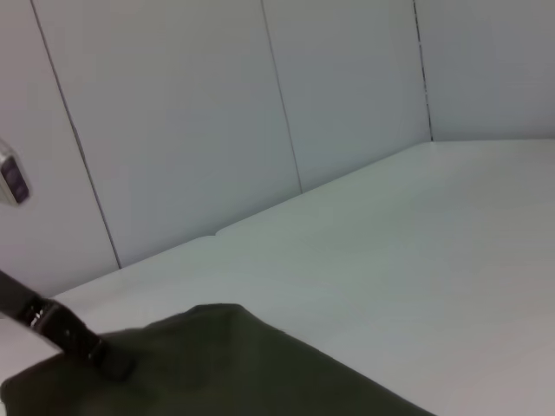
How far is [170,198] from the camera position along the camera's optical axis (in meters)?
0.87

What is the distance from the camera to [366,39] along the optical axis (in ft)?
3.53

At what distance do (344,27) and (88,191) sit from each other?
1.921 ft

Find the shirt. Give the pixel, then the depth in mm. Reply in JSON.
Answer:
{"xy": [226, 365], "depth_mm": 461}

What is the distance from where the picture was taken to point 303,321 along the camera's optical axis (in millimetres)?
518

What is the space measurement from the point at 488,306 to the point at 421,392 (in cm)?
13.2

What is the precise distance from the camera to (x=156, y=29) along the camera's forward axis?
0.83 meters

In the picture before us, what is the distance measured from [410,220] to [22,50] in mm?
577

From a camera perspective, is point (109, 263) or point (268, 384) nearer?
point (268, 384)

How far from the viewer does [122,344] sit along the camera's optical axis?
1.746ft

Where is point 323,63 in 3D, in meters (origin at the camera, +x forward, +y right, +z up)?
(1.024, 0.081, 0.284)

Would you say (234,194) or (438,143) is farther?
(438,143)

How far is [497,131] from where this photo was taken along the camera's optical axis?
1061 mm

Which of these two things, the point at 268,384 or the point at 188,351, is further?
the point at 188,351

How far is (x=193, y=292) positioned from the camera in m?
0.66

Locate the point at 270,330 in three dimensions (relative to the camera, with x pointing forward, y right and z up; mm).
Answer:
(500, -11, -115)

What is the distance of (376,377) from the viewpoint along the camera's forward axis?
40.8cm

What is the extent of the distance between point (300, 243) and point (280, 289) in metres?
0.15
